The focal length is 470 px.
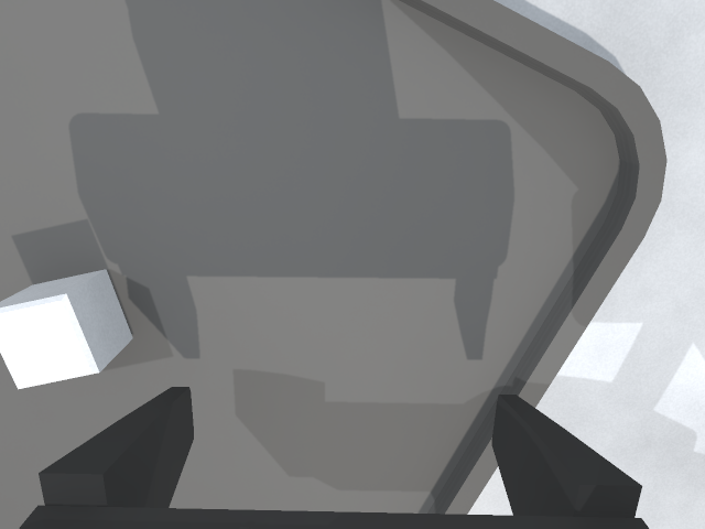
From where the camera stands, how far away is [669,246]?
147mm

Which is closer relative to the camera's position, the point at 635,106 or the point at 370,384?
the point at 635,106

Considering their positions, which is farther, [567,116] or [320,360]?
[320,360]

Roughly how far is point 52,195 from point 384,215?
0.098 m

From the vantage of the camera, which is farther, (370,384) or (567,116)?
(370,384)

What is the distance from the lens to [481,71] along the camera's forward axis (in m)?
0.128

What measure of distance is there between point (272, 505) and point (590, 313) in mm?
128

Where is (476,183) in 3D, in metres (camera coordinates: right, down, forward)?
(0.037, -0.024, 0.137)

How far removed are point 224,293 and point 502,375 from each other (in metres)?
0.095

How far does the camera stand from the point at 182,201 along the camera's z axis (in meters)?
0.137

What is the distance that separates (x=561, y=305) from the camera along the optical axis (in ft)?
0.477

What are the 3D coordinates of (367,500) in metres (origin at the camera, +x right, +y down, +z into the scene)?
(0.005, 0.086, 0.170)

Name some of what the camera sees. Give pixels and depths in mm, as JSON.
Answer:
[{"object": "tray", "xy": [314, 233], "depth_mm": 141}, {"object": "block", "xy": [62, 330], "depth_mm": 123}]

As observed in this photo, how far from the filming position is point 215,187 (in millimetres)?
136

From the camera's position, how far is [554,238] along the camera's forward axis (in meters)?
0.143

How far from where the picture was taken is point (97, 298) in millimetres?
134

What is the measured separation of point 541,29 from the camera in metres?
0.117

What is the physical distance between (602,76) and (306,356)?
0.117 meters
